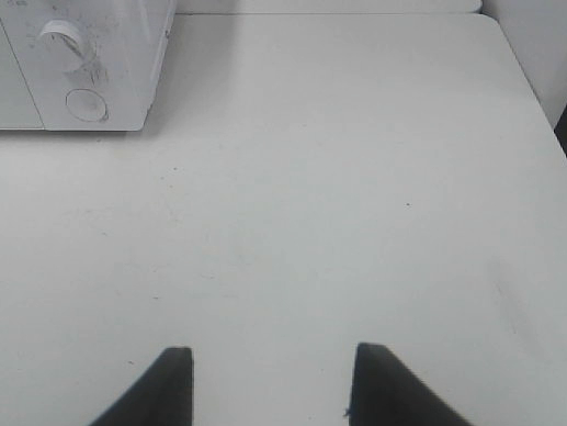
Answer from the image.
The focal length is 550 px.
In this image, is the round button at [86, 103] less than 1000 mm from the tips of the fingers? Yes or no?
Yes
In this image, is the microwave at [32, 65] less than 900 mm from the tips of the fingers? Yes or no?
Yes
